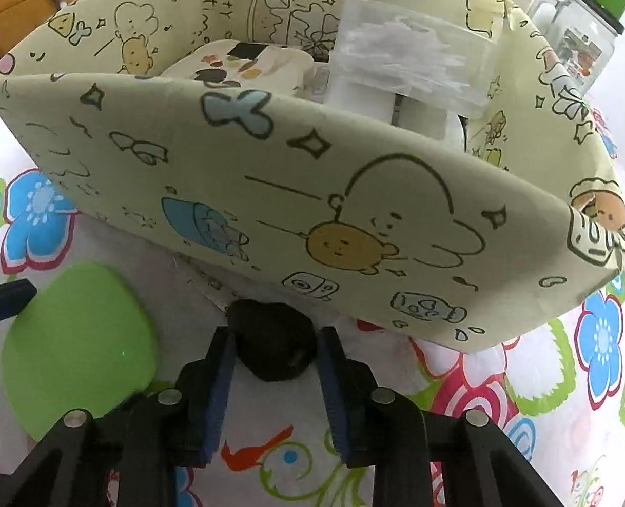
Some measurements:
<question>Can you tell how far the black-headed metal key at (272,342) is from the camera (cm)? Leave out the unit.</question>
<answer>11.4</answer>
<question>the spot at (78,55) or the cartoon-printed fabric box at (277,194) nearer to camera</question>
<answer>cartoon-printed fabric box at (277,194)</answer>
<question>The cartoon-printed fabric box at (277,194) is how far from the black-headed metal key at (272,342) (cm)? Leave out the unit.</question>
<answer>7.2</answer>
